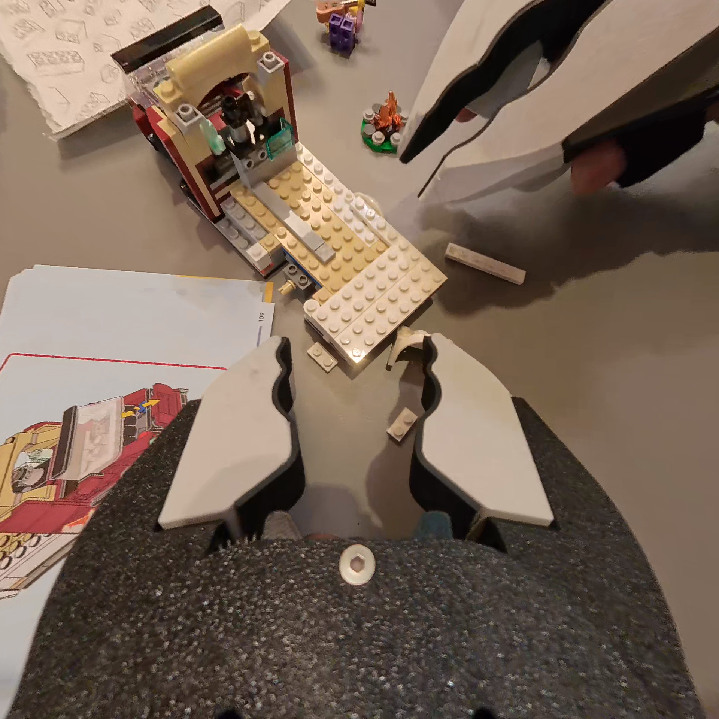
sensor-to-spot at column 251, row 531 distance: 67 millimetres
the spot at column 455, row 88 depth estimate: 118 millimetres
depth at the spot at column 695, row 443: 168 millimetres
less depth (the spot at column 597, row 502 vs the spot at column 175, row 635): the spot at column 175, row 635
depth to the spot at column 11, row 75: 185 millimetres
the spot at column 187, row 256 z distance from camera: 169 millimetres
